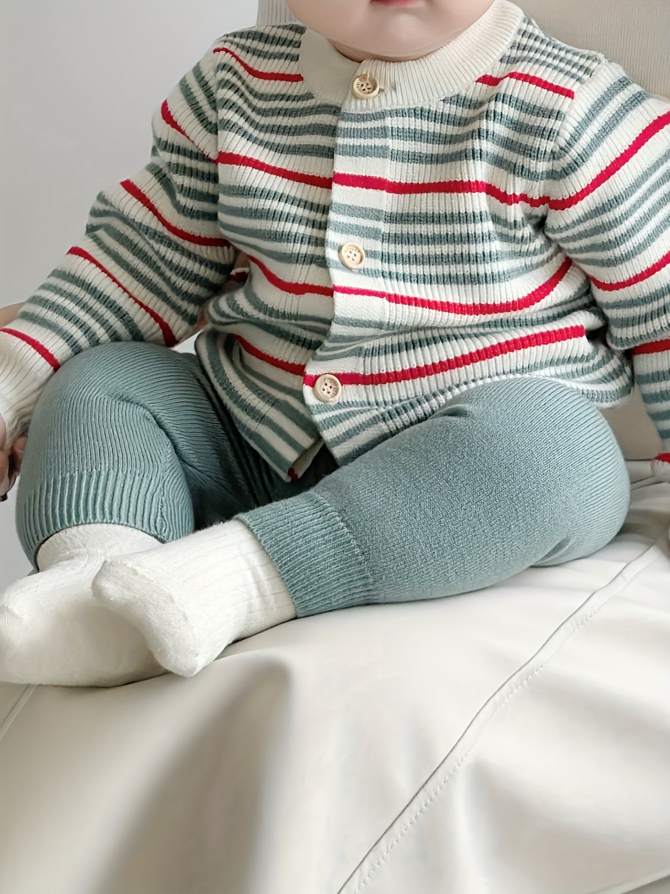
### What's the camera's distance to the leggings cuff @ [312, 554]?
26.3 in

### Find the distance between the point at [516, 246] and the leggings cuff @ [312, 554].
9.5 in

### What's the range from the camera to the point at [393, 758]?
23.8 in

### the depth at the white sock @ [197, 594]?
25.1 in

